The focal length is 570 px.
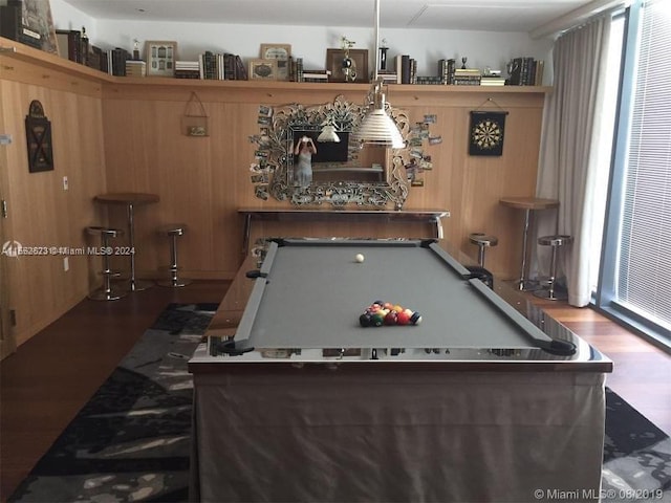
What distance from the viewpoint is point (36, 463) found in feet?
8.76

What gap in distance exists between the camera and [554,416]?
2.02 m

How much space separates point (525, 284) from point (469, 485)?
168 inches

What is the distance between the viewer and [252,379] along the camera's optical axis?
196 cm

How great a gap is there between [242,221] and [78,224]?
1.59 meters

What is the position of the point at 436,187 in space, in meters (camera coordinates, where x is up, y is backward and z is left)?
(0.69, -6.14, -1.08)

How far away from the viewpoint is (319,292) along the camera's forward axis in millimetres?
2738

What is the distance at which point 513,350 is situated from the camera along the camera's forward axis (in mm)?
1998

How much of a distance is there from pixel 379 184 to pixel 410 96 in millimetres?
956

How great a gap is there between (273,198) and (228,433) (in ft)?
13.9

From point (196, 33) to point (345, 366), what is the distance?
4.89 meters

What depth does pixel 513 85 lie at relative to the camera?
19.2 ft

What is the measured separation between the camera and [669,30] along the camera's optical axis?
4406 mm

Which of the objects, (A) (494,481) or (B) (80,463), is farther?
(B) (80,463)

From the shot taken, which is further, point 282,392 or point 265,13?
point 265,13

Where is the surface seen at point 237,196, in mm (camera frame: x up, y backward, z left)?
(581, -6047, 1035)

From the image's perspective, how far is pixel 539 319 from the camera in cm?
234

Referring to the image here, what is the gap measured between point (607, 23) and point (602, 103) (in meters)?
0.66

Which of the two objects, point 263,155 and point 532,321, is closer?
point 532,321

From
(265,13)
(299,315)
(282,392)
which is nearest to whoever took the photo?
(282,392)

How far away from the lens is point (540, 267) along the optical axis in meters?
6.11

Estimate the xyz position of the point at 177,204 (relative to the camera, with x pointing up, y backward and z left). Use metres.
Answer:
(0.49, -6.04, 1.66)

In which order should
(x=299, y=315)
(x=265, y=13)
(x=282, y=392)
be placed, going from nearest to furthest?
(x=282, y=392), (x=299, y=315), (x=265, y=13)
